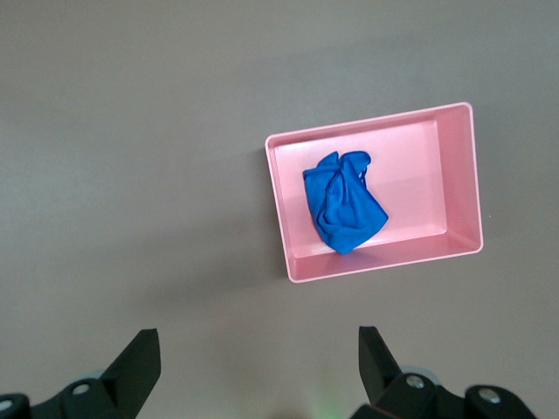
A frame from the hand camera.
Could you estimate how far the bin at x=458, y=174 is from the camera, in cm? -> 57cm
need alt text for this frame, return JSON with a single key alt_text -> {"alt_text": "Overhead view of a blue cloth bundle in a pink rectangular tray on a grey surface, with black gripper fingers at the bottom edge"}
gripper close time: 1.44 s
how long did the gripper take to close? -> The gripper took 1.44 s to close.
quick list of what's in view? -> pink tray, blue cloth item, black gripper fingers, grey surface
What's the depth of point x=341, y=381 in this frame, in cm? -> 70cm
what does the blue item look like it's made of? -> soft fabric
